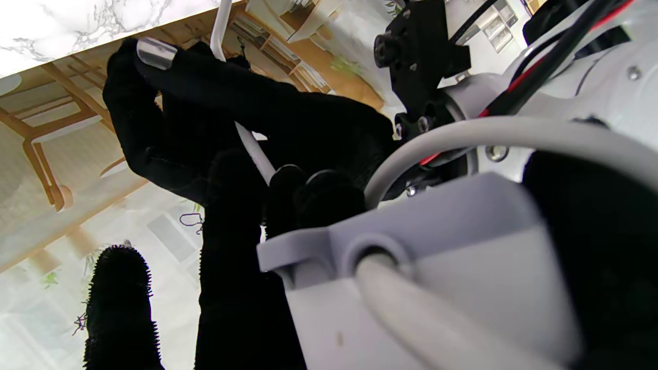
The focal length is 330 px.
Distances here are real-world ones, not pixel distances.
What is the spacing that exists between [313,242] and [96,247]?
624 millimetres

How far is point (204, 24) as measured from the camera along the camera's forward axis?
930mm

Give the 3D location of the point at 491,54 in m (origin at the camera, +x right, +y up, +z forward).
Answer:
(1.204, 0.971, 2.530)

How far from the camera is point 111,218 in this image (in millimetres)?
569

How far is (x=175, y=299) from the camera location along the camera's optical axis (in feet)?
1.870

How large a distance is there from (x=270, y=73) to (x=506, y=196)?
0.939m

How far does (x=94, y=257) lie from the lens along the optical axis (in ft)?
1.752

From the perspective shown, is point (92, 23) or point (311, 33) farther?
point (311, 33)

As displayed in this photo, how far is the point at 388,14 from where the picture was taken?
1.261m

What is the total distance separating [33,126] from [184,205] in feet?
1.009

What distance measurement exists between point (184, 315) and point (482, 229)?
62.4 centimetres

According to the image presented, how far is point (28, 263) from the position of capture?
489 mm

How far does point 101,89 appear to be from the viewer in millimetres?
675

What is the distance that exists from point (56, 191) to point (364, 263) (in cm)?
68.1

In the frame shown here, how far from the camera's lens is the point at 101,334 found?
0.332ft

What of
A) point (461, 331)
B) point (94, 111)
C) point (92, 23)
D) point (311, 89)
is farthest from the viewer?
point (311, 89)

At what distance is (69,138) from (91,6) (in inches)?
13.40

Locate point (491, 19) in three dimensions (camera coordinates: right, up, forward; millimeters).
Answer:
(1284, 1310, 2693)

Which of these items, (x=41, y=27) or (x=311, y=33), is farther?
(x=311, y=33)

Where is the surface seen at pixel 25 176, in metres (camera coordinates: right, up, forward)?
(-0.521, 0.014, 0.535)

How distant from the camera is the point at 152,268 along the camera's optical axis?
22.43 inches

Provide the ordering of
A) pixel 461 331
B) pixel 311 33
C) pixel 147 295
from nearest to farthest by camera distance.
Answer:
pixel 461 331, pixel 147 295, pixel 311 33

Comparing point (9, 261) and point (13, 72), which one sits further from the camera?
point (9, 261)
